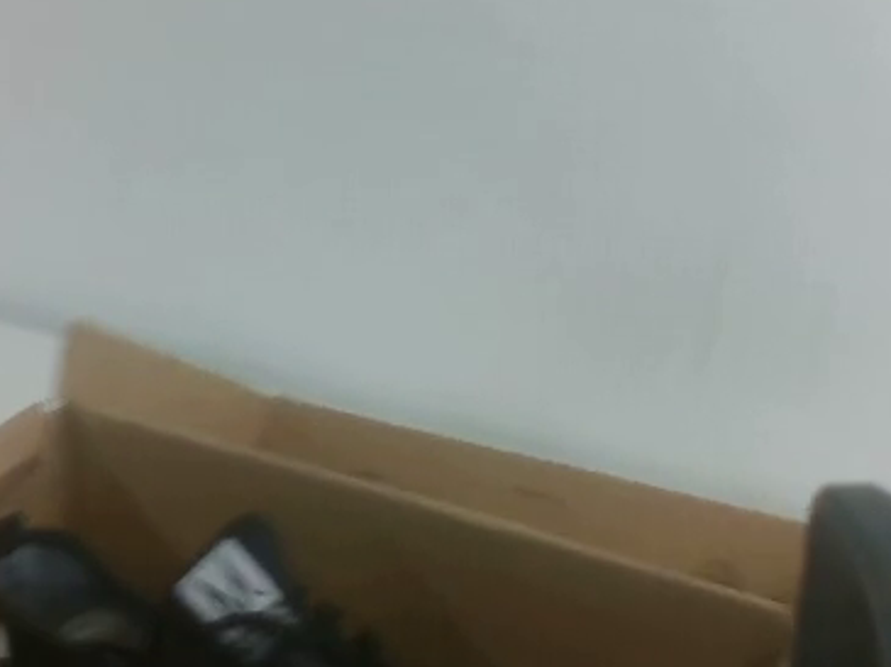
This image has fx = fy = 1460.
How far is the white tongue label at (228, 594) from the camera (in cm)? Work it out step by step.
True span ≈ 2.6 cm
Endpoints: (203, 620), (258, 564)
Span in pixels = √((258 - 203)² + (620 - 564)²) = 78 px
Distance from the camera = focal length · true span / span in pixels = 1460 · 2.6 / 78 = 48.7 cm
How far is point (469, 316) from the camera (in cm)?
83.8
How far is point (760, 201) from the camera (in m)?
0.734
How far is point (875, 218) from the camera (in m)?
0.714
